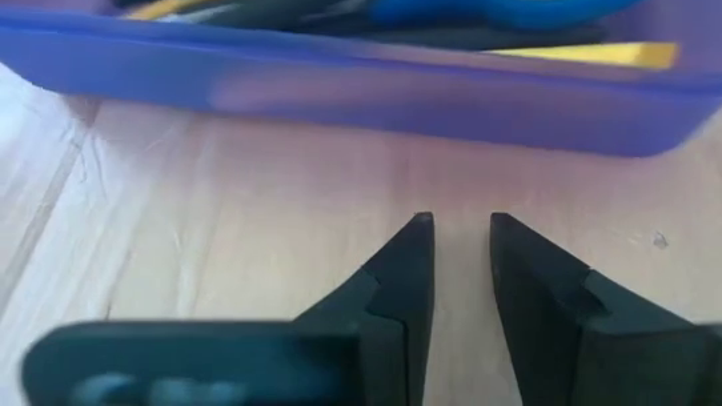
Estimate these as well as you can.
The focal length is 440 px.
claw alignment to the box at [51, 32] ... Left 95 millimeters, up 50 millimeters
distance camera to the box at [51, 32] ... 98 millimeters
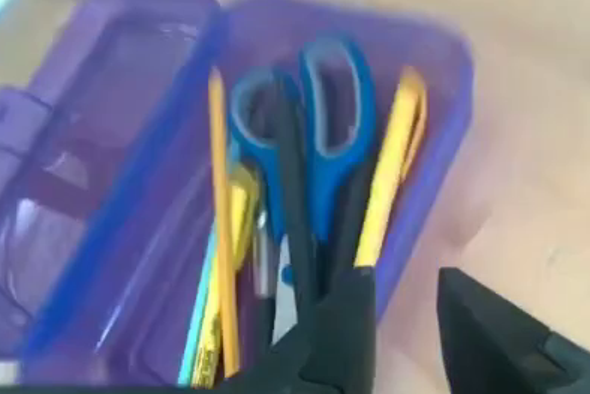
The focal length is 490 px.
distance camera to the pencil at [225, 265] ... 215 millimeters
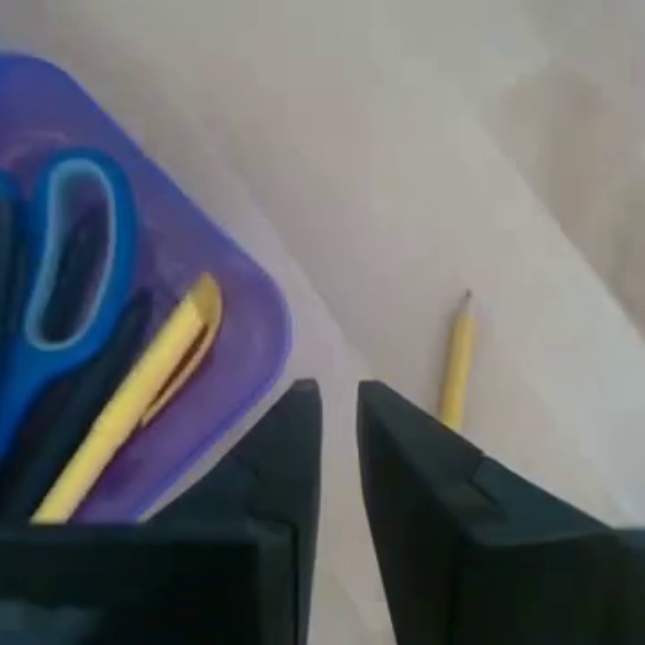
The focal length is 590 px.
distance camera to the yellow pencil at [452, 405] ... 200 millimeters
